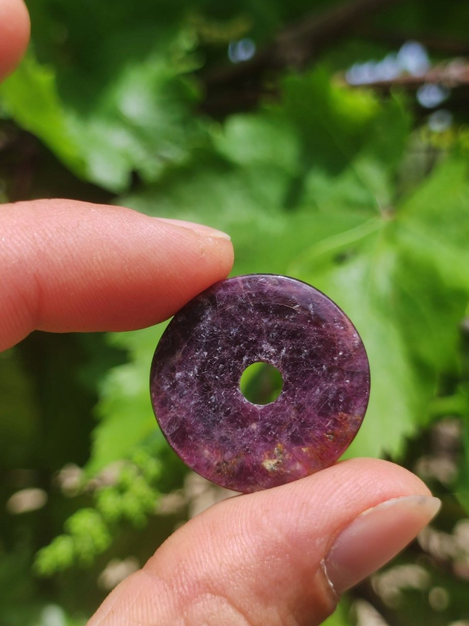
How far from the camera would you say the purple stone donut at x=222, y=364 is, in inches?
4.6 in, roughly.

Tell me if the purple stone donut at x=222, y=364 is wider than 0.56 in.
yes

